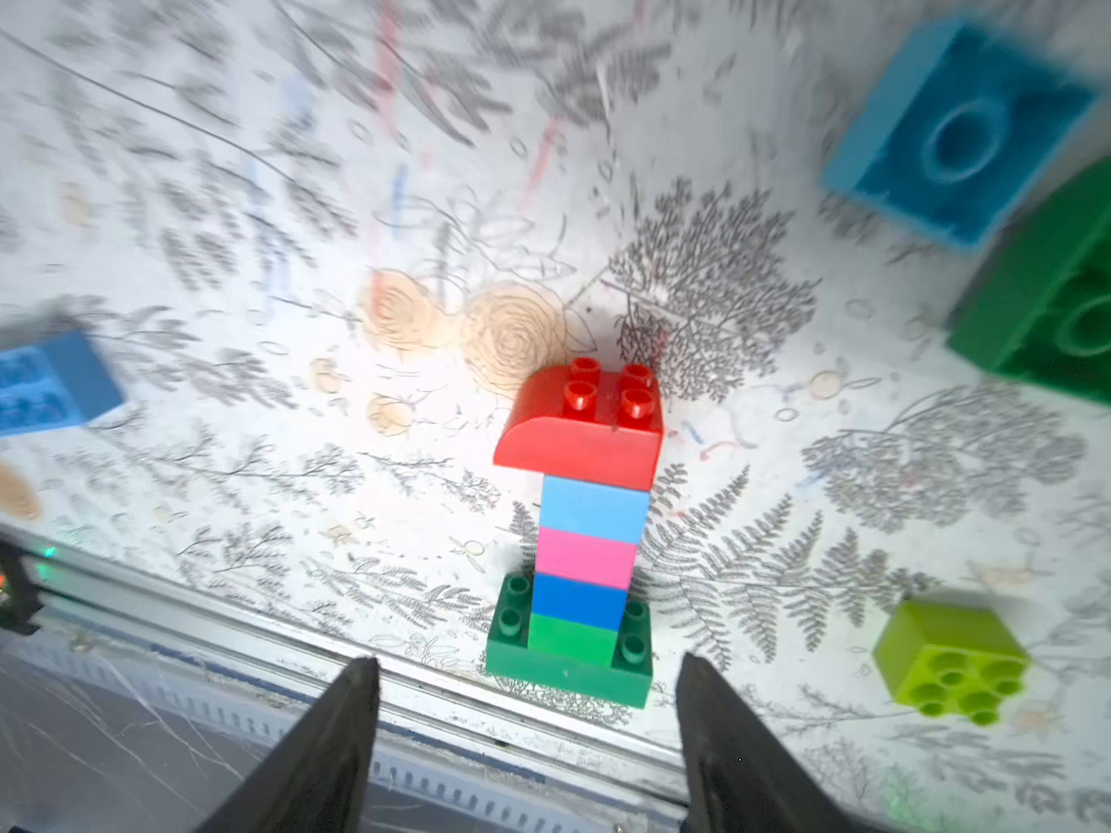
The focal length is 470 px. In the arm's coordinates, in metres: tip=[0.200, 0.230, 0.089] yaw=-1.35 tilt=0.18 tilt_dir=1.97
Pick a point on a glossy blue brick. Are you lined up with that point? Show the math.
Glossy blue brick: pixel (962, 128)
Where the gripper would land: (561, 503)
Offset right in the image ~ 0.078 m
Offset up in the image ~ 0.093 m
Image right, in the arm's axes = (cos(yaw), sin(yaw)) = (cos(-1.35), sin(-1.35)) = (0.219, -0.976)
Image up, in the arm's axes = (-sin(yaw), cos(yaw)) = (0.976, 0.219)
Move = offset right * image right + offset up * image up = 0.078 * (0.219, -0.976) + 0.093 * (0.976, 0.219) = (0.108, -0.056) m
New position = tip + move = (0.200, 0.230) + (0.108, -0.056) = (0.308, 0.174) m
Length of the move = sqrt(0.108**2 + (-0.056)**2) = 0.122 m
Lined up (within 0.02 m)? 0.122 >= 0.02, so no
